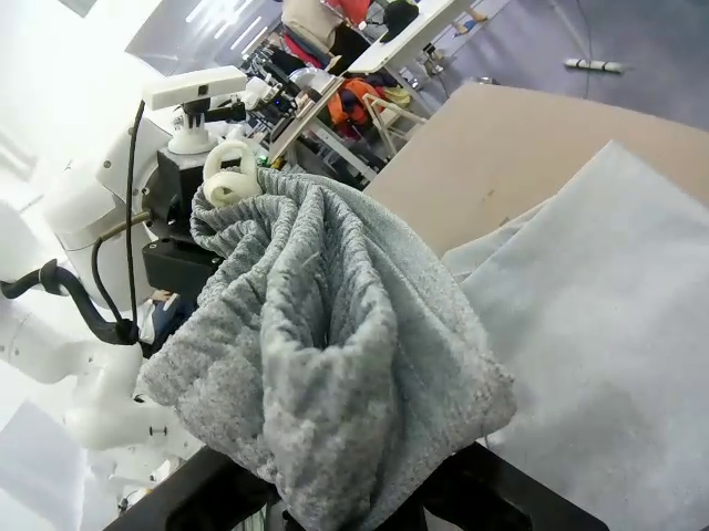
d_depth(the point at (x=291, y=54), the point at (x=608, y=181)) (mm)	3003
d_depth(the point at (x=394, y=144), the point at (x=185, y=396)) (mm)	2427
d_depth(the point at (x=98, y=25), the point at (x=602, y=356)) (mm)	2598
